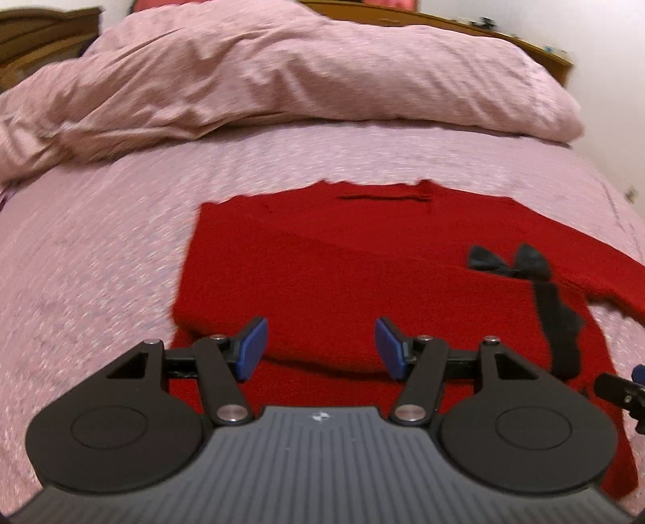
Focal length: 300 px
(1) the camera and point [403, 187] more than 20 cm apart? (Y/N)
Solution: Y
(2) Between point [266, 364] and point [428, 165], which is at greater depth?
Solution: point [428, 165]
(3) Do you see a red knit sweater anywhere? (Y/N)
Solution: Y
